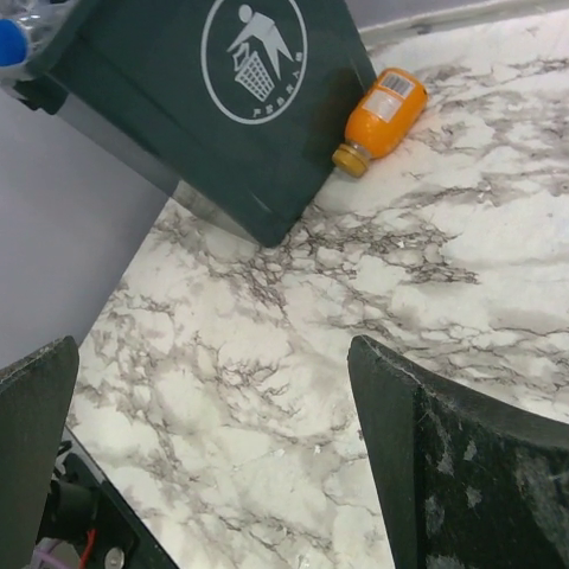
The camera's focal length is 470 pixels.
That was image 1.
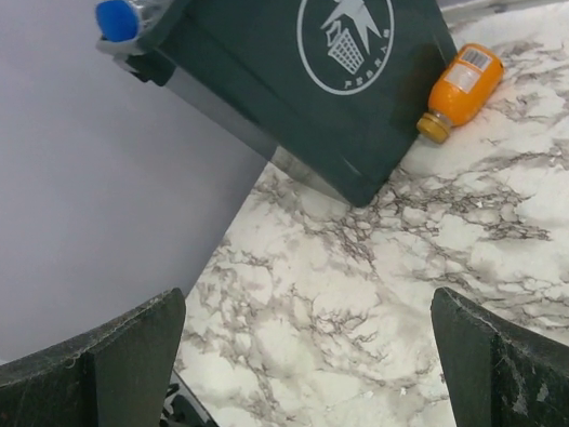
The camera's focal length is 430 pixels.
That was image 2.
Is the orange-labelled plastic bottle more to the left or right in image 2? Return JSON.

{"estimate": "right"}

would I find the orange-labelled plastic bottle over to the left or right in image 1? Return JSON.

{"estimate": "right"}

